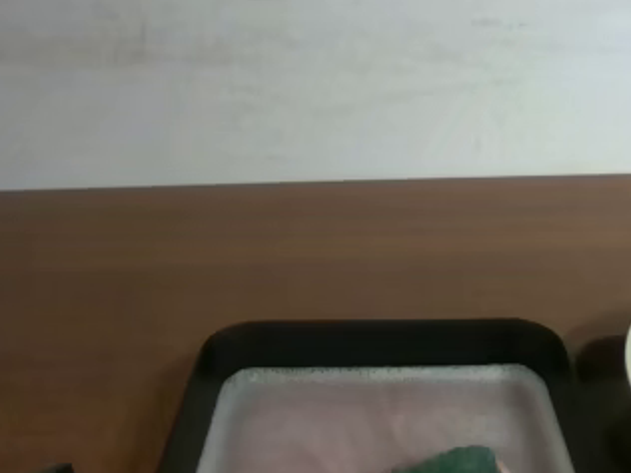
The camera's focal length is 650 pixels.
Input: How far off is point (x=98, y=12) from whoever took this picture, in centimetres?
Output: 56.9
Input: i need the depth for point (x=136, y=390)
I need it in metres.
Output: 0.376
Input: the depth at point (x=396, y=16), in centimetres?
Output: 56.1
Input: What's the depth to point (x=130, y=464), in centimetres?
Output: 32.7
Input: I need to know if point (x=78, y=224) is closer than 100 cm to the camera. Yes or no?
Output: yes
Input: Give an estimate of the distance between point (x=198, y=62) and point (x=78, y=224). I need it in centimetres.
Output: 16.9
